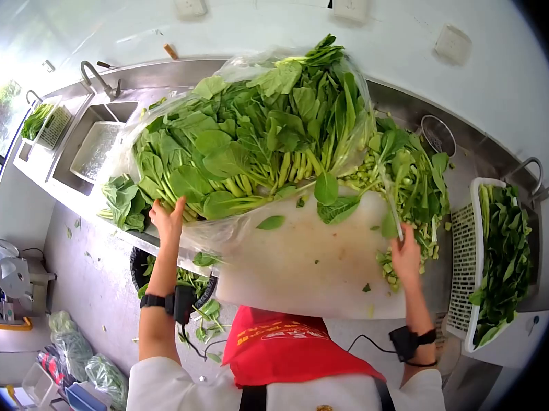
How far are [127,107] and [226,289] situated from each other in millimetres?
1139

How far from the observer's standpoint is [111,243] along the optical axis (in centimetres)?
146.3

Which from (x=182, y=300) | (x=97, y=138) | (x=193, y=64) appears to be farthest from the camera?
(x=97, y=138)

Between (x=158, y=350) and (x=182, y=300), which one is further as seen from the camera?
(x=182, y=300)

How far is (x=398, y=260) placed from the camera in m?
0.384

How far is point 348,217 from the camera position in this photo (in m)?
0.551

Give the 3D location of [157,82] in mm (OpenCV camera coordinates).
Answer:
(-557, -594, 775)

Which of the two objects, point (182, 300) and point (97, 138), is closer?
point (182, 300)

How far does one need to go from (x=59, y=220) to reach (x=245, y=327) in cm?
274.5

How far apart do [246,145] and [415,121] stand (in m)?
0.750

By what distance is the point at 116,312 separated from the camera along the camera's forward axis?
48.43 inches

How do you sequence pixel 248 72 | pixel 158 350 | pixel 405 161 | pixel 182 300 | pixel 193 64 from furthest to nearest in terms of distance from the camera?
pixel 193 64, pixel 405 161, pixel 248 72, pixel 182 300, pixel 158 350

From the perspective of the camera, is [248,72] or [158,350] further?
[248,72]

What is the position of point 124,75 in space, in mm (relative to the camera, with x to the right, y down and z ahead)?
(-774, -683, 734)

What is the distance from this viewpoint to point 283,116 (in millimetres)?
403

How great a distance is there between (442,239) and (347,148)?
47.6 cm

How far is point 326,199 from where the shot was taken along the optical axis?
0.456m

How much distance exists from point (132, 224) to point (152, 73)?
695 millimetres

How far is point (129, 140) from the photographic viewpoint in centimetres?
44.1

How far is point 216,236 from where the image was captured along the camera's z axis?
0.526m

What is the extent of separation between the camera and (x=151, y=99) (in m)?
0.768

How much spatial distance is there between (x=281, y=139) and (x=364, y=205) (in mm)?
312

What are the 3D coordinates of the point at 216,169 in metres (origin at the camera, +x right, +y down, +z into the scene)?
(-0.127, -0.078, 0.449)
